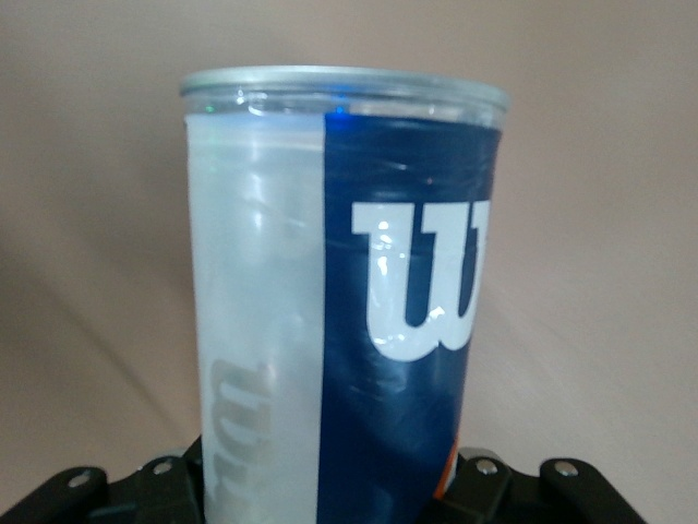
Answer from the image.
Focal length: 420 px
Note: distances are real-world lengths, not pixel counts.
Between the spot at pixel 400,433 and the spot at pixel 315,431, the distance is 2.1 cm.
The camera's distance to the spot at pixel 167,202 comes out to 23.9 cm.
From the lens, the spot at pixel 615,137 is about 22.6 cm away.
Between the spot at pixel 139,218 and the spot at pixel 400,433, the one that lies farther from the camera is the spot at pixel 139,218.
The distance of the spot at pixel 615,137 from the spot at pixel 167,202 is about 25.1 cm.
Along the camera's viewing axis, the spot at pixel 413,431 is 10.3 cm out.
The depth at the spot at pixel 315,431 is 9.9 cm.
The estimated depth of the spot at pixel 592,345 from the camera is 23.7 cm.
